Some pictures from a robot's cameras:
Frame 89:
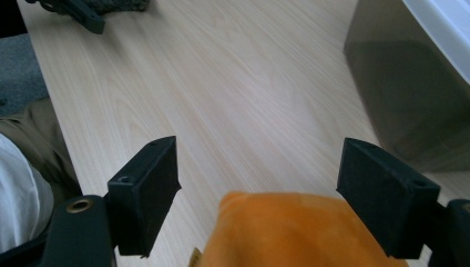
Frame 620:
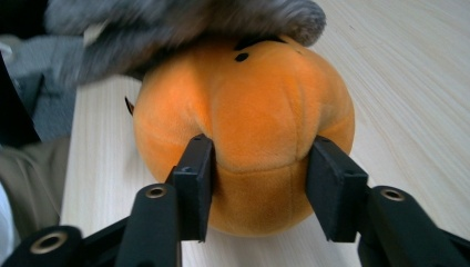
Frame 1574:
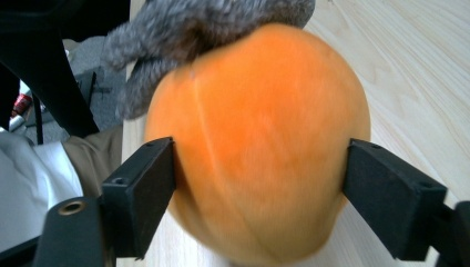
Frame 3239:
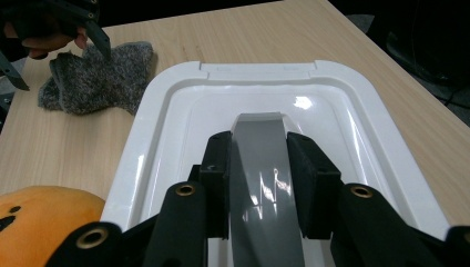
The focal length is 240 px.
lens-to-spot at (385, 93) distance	36.2 cm
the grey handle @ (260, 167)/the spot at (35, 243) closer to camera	the grey handle @ (260, 167)
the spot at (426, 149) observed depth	30.1 cm
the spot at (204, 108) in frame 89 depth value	28.1 cm
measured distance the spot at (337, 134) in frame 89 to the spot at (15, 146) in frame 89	42.5 cm
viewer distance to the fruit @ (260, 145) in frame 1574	9.2 cm
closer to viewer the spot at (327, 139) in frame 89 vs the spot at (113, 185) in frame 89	the spot at (113, 185) in frame 89
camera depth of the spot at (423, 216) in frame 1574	6.3 cm
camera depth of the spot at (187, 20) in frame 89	36.5 cm
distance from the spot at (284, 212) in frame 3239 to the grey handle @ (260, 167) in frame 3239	1.8 cm
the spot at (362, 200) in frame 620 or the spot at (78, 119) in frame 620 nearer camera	the spot at (362, 200) in frame 620
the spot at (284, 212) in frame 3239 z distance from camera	7.8 cm
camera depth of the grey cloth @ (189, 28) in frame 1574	9.1 cm
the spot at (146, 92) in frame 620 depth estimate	11.7 cm
